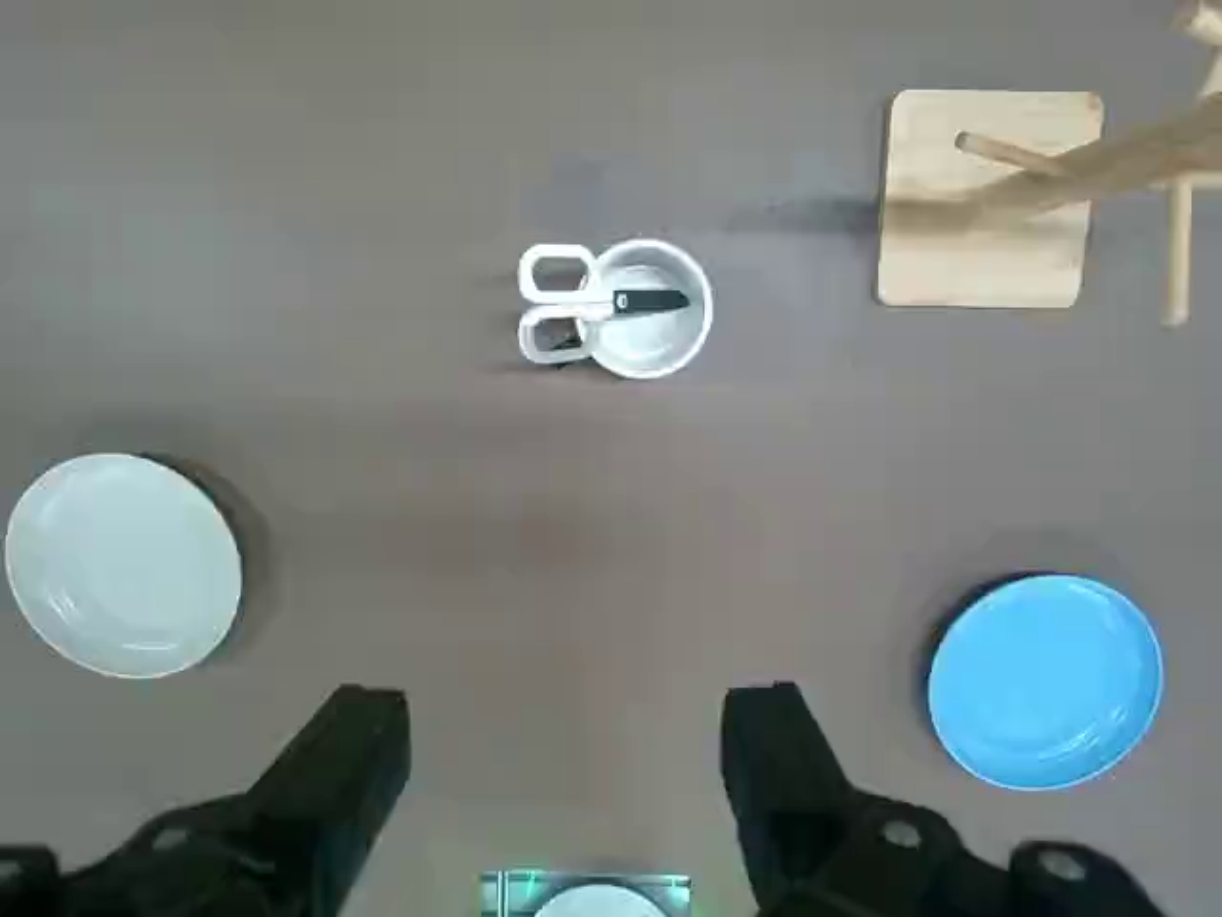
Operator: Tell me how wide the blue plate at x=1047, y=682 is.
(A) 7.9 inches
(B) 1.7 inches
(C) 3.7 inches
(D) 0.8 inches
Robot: (A) 7.9 inches
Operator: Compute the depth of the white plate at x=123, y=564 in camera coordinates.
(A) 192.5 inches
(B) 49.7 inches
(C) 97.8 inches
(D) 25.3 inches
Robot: (D) 25.3 inches
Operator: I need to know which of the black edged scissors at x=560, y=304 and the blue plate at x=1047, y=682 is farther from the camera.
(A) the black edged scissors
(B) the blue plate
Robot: (B) the blue plate
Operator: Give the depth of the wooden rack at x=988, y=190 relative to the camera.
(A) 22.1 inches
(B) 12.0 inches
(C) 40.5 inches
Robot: (A) 22.1 inches
